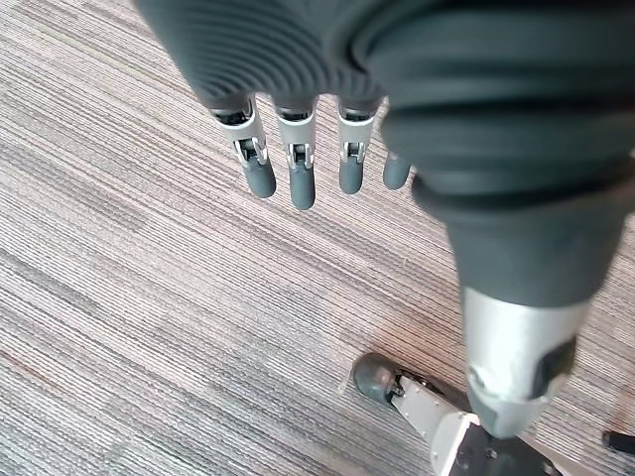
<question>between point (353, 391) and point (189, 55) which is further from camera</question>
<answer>point (353, 391)</answer>
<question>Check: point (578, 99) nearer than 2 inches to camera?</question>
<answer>yep</answer>
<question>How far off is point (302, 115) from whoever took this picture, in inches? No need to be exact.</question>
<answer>approx. 5 inches</answer>
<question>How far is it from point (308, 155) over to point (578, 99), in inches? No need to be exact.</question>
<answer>approx. 5 inches</answer>
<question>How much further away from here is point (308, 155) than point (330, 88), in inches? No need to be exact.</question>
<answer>approx. 3 inches</answer>
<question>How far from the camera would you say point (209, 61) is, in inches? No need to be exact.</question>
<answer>approx. 3 inches</answer>
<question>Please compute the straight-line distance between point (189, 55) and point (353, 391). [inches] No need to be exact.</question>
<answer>approx. 17 inches</answer>
